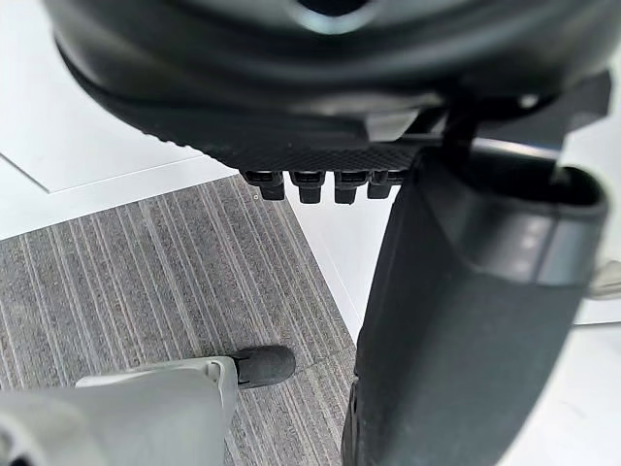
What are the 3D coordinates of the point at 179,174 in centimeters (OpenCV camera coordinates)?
(-28.6, -14.2, 56.4)

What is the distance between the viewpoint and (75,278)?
1.755 ft

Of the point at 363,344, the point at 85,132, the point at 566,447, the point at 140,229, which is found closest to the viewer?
the point at 363,344

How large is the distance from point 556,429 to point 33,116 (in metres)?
0.605

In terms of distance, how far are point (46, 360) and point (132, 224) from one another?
0.906 ft

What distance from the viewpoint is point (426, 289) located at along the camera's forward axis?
4.8 cm

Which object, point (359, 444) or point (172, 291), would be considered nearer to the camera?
point (359, 444)

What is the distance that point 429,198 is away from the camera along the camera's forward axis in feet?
0.156

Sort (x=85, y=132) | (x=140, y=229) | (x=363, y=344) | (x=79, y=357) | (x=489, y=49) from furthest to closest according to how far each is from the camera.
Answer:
(x=140, y=229), (x=79, y=357), (x=85, y=132), (x=363, y=344), (x=489, y=49)

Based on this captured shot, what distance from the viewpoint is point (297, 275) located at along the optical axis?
624 millimetres

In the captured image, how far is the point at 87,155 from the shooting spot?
16.77 inches

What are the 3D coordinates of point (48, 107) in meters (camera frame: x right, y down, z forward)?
(-0.329, -0.164, 0.333)

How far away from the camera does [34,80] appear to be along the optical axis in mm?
300

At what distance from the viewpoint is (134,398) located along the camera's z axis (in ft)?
0.591

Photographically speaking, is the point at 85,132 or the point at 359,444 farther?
the point at 85,132

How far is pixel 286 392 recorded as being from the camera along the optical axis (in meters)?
0.558

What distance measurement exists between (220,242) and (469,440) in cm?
61.4

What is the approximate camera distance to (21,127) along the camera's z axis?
340 millimetres

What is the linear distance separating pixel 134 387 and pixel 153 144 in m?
0.401

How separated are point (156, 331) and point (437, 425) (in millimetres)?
606

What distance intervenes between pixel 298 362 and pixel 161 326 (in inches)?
10.62

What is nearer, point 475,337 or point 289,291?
point 475,337

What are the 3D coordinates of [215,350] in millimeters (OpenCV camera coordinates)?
(-211, 200, 550)
